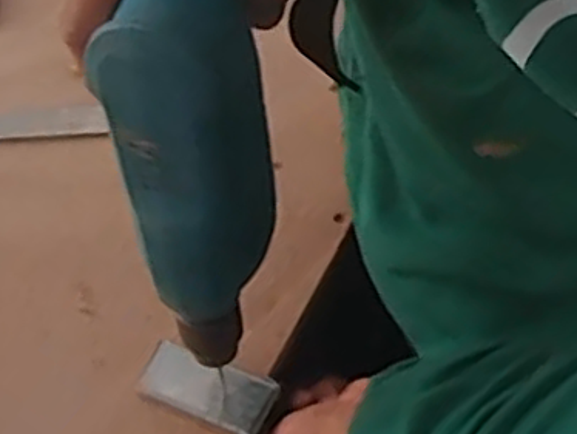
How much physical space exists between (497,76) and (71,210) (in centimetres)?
35.6

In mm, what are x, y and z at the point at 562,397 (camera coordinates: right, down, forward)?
(108, 72, 359)

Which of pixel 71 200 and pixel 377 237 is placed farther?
pixel 71 200

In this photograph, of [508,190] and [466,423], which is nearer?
[508,190]

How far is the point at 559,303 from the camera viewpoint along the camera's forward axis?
0.410 meters

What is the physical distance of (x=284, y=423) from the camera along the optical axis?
501 millimetres

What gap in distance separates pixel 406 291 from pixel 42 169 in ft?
0.939

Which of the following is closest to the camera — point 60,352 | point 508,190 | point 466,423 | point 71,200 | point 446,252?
point 508,190

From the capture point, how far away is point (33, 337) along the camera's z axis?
0.542 m

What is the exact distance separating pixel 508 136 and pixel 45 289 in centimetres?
33.3

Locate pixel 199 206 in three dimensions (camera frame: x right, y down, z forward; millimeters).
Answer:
(-35, -4, 357)

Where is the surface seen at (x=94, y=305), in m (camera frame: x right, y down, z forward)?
(-0.121, 0.055, 0.554)

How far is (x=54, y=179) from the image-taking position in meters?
0.616

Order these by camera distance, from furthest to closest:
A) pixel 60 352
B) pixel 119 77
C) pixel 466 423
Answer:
pixel 60 352 → pixel 466 423 → pixel 119 77

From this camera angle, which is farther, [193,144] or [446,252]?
[446,252]

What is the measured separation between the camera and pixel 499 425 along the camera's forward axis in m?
0.383

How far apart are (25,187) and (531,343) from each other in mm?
364

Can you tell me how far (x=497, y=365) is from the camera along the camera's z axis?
40.9 cm

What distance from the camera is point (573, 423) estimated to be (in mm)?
349

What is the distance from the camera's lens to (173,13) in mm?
318

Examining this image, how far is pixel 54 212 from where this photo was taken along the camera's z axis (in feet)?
1.970

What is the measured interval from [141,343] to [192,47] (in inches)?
10.43

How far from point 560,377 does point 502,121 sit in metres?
0.110
